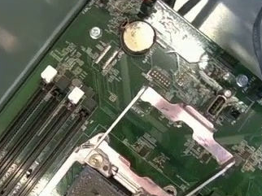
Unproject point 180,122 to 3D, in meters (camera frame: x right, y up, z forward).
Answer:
(0.032, -0.016, 0.212)

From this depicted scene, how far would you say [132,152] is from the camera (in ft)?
0.686

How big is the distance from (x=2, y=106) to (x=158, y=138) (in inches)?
4.05

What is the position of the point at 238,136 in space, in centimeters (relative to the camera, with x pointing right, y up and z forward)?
(7.1, -2.5, 21.5)

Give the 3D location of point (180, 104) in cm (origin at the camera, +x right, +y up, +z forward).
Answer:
(3.1, -0.4, 20.7)

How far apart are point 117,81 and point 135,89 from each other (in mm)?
13

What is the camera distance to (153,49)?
215mm

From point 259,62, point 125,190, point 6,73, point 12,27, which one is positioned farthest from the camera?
point 259,62

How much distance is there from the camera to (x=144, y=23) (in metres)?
0.210

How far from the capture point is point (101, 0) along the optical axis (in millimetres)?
215

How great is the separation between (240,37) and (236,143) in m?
0.076

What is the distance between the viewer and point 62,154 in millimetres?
204

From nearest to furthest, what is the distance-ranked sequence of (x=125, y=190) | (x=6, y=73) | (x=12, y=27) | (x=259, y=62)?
(x=12, y=27), (x=6, y=73), (x=125, y=190), (x=259, y=62)

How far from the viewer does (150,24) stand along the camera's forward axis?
211mm

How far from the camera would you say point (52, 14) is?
7.20 inches

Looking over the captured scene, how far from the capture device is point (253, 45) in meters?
0.233

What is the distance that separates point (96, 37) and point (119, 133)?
0.210ft

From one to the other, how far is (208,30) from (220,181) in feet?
0.343

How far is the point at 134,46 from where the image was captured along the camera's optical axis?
8.20 inches

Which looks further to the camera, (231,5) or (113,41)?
(231,5)

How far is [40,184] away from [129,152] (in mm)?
61

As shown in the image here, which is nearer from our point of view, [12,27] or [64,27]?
[12,27]
